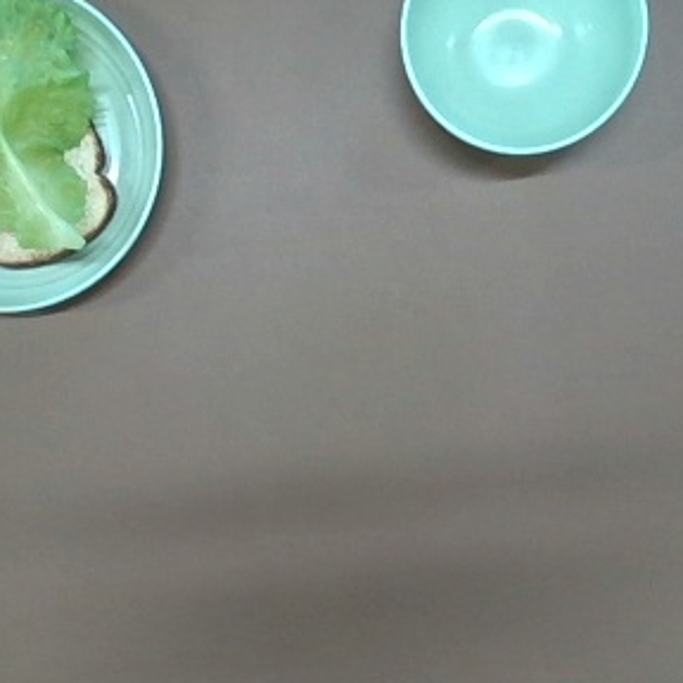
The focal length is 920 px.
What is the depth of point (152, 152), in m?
0.549
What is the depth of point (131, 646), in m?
0.601
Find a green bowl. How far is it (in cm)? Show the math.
Position in the image: (522, 22)
Opposite edges: (401, 28), (646, 28)
Span in the image = 646 - 401 = 245 px
Actual span ≈ 13.4 cm
Depth = focal length · actual span / span in the image = 920 · 13.4 / 245 = 50.3 cm
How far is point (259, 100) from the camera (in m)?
0.562
